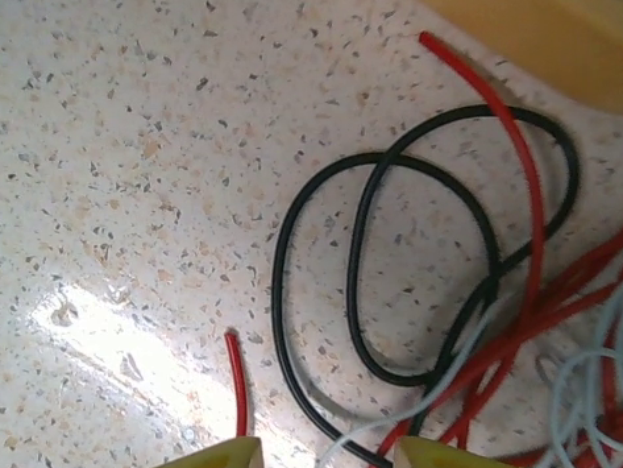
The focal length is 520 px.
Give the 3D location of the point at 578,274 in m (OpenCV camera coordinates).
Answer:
(0.077, 0.012, 0.145)

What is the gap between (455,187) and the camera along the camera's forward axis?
0.15 meters

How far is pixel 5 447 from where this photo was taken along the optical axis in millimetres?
162

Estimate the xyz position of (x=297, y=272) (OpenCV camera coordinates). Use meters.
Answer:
(-0.004, 0.012, 0.154)

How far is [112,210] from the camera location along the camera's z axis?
0.16m

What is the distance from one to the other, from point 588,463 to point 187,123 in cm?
15.5

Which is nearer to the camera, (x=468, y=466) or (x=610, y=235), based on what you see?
(x=468, y=466)

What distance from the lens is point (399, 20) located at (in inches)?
5.90

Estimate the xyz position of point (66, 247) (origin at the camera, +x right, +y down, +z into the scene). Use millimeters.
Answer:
(-75, 4, 158)

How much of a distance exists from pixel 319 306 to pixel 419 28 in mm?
85

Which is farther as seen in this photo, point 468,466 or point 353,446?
point 353,446

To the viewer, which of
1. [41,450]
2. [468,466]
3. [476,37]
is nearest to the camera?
[468,466]

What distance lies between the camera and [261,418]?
156 mm

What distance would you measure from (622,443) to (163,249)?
143mm

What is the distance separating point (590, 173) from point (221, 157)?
0.11 metres

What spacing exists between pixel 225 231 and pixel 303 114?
0.04 meters

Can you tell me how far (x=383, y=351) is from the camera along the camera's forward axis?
15.3 cm

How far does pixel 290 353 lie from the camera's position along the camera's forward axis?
155 millimetres

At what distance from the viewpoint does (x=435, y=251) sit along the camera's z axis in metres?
0.15

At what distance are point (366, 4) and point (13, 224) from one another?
124 millimetres

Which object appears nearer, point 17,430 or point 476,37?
point 476,37

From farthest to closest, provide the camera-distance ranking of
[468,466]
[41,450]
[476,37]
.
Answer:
[41,450], [476,37], [468,466]

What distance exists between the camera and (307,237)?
15.4 centimetres
